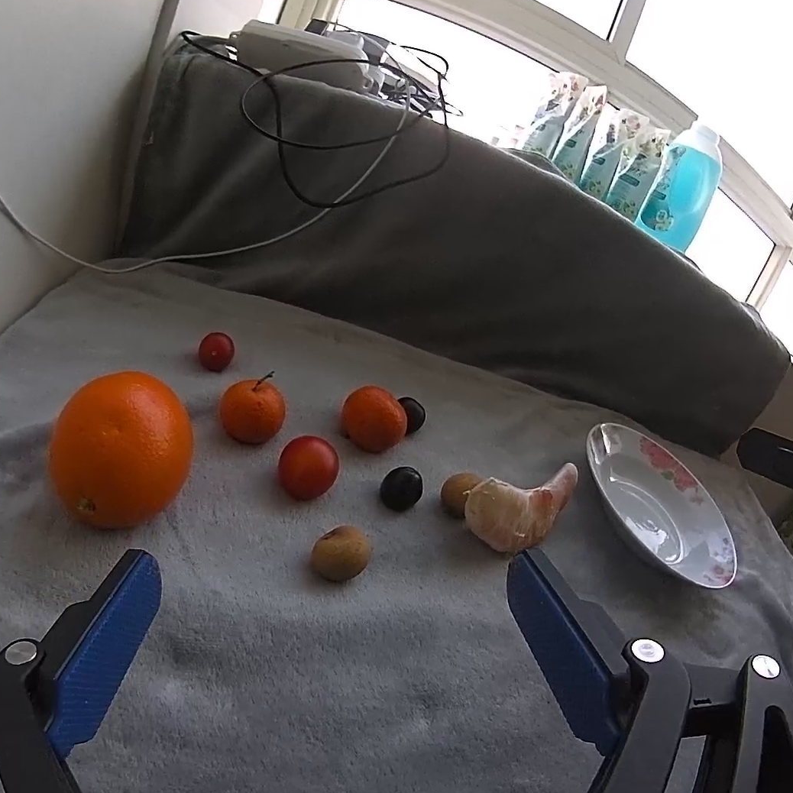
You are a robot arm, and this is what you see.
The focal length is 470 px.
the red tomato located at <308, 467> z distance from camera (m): 0.24
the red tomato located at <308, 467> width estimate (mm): 33
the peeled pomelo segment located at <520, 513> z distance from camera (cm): 25
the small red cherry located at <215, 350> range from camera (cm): 30
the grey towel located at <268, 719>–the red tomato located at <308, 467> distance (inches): 5
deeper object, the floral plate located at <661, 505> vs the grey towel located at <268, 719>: floral plate
